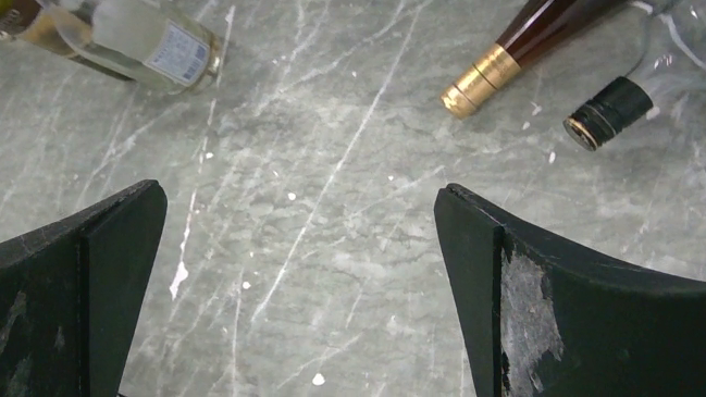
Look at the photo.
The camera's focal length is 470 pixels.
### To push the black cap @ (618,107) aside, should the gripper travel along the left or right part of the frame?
right

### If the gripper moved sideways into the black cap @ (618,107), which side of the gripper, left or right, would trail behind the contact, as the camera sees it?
left

